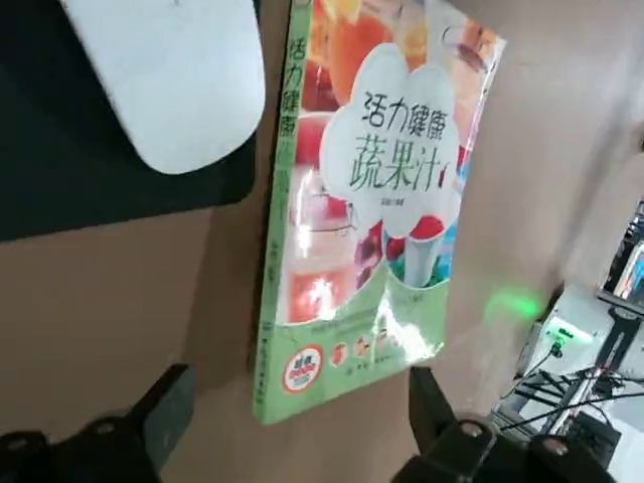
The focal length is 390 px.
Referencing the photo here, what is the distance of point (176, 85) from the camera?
0.415ft

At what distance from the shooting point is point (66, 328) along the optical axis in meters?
0.153

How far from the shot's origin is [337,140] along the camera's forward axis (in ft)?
0.642

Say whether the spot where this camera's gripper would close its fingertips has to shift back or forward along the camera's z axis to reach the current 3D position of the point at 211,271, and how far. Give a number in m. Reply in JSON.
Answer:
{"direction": "forward", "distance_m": 0.036}

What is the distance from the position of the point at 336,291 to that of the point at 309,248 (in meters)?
0.037

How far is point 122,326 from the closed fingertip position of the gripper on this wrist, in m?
0.082

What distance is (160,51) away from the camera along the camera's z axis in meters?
0.119

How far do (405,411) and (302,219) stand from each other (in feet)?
1.147

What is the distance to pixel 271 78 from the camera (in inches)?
7.01

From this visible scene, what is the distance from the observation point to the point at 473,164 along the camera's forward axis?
344 millimetres

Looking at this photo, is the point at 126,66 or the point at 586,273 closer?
the point at 126,66

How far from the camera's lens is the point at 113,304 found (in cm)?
16.3

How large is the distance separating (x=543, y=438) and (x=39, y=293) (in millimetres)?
168

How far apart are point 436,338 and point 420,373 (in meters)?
0.198

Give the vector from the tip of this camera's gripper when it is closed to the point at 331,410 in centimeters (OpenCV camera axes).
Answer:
(1.5, 8.7, 17.3)

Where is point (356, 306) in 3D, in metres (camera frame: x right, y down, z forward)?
(0.020, 0.037, 0.242)

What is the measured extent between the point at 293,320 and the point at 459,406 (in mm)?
521

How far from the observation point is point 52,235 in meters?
0.138

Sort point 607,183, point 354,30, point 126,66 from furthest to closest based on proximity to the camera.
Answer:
point 607,183 > point 354,30 > point 126,66

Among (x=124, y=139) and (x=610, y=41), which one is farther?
(x=610, y=41)

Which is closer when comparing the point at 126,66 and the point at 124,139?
the point at 126,66

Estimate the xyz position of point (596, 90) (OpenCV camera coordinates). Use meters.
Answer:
(0.360, -0.208, 0.511)

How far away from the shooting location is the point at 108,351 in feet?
0.555

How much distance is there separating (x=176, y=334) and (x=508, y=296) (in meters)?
0.523

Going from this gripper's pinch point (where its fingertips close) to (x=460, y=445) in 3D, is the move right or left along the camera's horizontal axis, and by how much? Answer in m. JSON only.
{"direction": "right", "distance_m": 0.040}

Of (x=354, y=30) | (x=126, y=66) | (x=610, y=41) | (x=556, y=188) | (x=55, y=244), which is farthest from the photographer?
(x=556, y=188)

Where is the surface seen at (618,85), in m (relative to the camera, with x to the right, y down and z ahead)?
(0.435, -0.239, 0.572)
